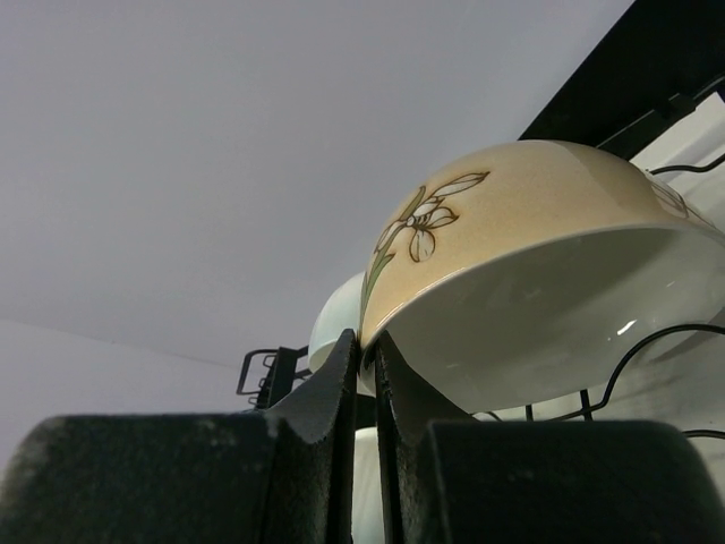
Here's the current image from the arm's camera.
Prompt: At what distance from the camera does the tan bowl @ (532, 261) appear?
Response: about 18 cm

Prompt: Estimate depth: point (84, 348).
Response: about 78 cm

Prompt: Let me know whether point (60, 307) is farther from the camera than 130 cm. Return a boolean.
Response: false

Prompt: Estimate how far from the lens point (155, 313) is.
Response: about 66 cm

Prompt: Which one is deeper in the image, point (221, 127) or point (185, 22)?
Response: point (221, 127)

